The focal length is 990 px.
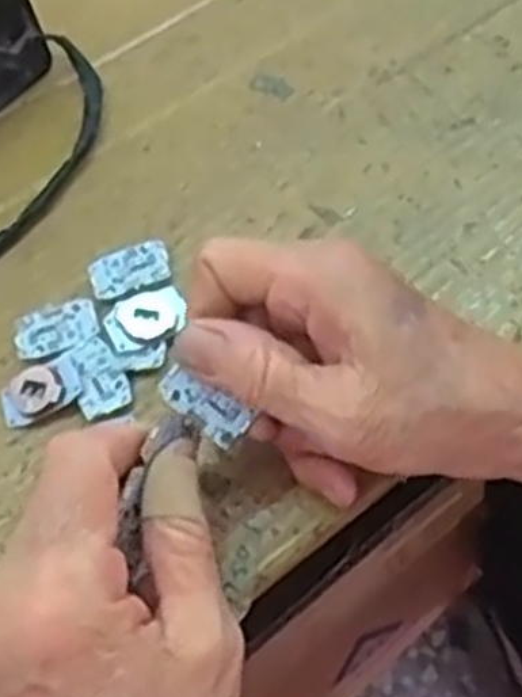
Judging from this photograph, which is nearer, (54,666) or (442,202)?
(54,666)

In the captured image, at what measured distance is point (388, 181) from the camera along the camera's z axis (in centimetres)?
39.4

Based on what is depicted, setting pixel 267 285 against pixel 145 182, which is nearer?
pixel 267 285

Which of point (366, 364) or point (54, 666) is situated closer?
point (54, 666)

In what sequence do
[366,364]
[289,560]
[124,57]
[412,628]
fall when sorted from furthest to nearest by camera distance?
[412,628], [124,57], [289,560], [366,364]

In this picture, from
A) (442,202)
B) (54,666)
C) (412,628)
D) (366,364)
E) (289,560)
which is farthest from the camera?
(412,628)

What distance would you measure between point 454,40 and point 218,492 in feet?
0.735

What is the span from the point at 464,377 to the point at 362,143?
14.5 centimetres

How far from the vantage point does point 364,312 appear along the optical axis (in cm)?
29.2

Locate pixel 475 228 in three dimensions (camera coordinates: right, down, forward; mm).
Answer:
(84, -47, 382)

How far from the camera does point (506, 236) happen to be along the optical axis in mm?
380

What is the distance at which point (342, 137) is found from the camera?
0.406 metres

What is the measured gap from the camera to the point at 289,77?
42.1 cm

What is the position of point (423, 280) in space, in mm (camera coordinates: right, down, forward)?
(62, -26, 377)

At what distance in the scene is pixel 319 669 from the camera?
3.443 ft

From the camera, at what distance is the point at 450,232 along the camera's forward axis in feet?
1.254

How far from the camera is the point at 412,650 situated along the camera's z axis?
1.045 meters

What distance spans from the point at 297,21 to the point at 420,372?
8.47 inches

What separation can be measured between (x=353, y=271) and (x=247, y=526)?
97mm

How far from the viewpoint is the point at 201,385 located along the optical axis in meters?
0.313

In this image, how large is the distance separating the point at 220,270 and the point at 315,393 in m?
0.050

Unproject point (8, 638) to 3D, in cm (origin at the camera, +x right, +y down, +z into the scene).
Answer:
(-6.2, 7.1, 26.4)

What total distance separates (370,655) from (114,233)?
30.04 inches
